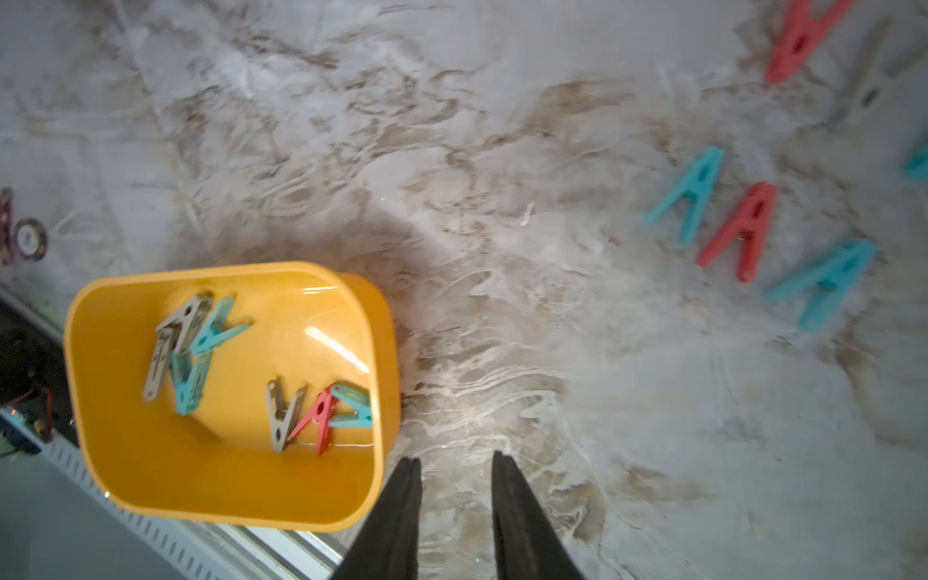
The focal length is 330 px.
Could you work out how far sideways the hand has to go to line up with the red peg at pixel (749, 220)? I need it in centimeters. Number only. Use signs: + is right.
17.4

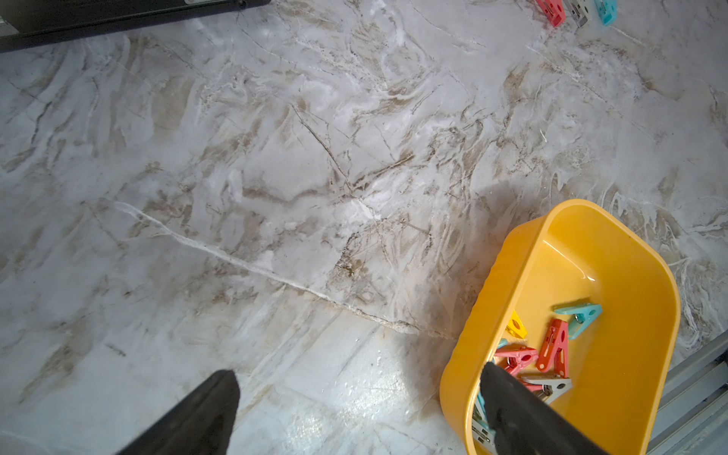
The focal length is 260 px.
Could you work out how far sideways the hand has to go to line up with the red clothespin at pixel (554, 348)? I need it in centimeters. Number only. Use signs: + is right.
20.5

